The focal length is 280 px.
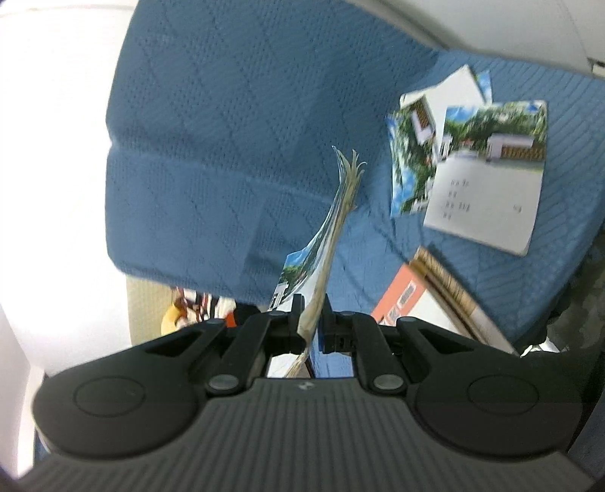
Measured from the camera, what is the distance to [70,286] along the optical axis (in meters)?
1.559

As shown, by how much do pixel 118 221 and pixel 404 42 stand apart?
67.2 cm

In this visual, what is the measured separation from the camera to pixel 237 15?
318 mm

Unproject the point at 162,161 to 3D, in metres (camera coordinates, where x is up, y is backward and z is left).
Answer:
(0.139, -0.459, 0.268)

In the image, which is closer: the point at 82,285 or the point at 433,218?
the point at 433,218

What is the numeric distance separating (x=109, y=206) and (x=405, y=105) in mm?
631

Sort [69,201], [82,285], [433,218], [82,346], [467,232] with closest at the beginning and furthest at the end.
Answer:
[467,232] < [433,218] < [69,201] < [82,285] < [82,346]

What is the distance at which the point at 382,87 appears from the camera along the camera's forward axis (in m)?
0.432

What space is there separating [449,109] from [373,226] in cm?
25.8

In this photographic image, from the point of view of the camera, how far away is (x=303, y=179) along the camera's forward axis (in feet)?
1.609

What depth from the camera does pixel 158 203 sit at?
514 mm

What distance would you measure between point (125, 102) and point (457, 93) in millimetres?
533

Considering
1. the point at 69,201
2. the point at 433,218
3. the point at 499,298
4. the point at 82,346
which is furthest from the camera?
the point at 82,346

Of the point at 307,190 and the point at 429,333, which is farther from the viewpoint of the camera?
the point at 307,190

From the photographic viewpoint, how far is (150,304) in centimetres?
174.7

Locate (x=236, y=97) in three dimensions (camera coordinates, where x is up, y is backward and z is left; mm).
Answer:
(218, -395, 110)

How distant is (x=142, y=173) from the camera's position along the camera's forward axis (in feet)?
1.530

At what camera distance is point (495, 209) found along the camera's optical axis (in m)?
0.289

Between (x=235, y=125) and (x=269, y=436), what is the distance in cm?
44.8

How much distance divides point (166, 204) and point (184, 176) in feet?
0.261

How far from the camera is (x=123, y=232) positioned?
21.19 inches

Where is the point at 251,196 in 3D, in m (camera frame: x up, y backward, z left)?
(0.078, -0.538, 0.108)

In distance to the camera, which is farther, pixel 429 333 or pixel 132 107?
pixel 132 107
